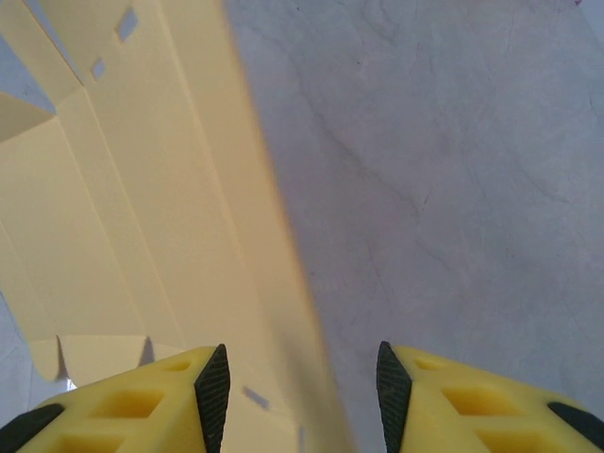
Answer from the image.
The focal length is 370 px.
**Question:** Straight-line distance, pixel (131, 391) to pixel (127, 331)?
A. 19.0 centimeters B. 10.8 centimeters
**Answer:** A.

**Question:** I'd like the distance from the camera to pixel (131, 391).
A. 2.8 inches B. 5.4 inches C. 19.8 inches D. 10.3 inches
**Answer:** A.

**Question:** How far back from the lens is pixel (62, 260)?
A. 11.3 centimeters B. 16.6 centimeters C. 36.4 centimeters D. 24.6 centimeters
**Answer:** D.

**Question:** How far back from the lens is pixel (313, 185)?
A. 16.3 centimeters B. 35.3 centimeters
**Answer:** B.

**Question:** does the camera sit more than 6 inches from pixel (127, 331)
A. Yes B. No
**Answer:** A.

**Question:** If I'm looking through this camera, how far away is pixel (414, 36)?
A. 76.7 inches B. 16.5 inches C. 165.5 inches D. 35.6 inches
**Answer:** B.

